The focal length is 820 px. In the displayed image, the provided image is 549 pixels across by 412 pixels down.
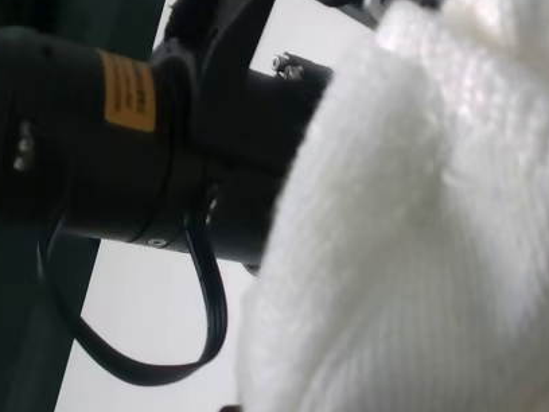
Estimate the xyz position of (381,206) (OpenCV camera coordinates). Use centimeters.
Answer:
(1.3, 0.0, 10.3)

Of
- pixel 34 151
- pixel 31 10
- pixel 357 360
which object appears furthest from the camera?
pixel 31 10

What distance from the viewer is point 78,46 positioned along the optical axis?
218mm

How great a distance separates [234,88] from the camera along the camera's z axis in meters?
0.224

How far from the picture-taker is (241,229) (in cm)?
23.2

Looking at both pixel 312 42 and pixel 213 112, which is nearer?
pixel 213 112

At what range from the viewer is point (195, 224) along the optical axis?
224 millimetres

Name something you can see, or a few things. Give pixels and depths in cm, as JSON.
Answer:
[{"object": "towel", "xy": [477, 234], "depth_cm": 10.3}]

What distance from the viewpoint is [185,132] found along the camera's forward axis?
0.220 m

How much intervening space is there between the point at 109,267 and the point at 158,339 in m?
0.094

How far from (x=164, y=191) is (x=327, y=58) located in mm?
207

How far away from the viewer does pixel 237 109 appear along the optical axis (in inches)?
8.83

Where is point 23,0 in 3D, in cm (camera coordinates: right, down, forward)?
(-72.8, -59.5, 239.9)

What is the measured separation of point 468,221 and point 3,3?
2479 mm

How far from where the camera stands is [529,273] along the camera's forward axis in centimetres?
10.0

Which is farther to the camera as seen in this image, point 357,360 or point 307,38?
point 307,38

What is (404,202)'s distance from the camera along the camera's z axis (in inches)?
4.10

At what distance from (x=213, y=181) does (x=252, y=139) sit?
1.6 centimetres
